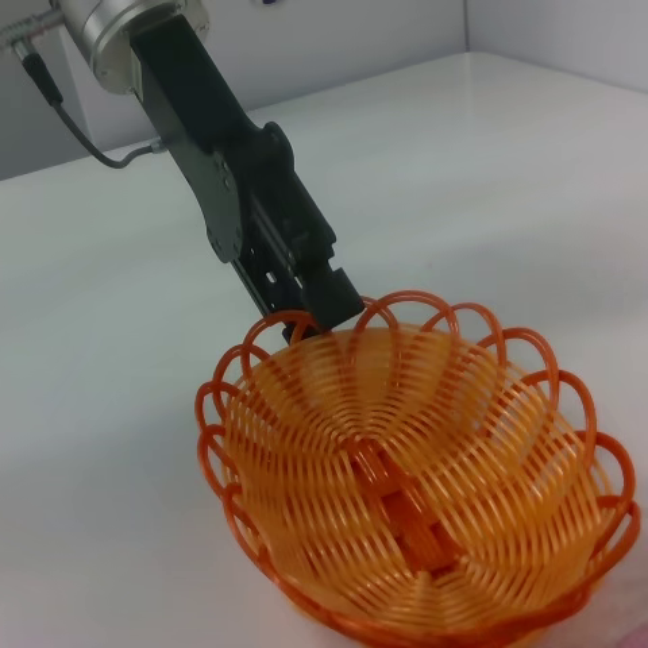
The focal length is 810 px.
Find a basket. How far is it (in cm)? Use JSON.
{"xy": [402, 478], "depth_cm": 30.3}
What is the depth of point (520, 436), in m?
0.285
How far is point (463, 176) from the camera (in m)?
0.546
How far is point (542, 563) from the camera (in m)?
0.249
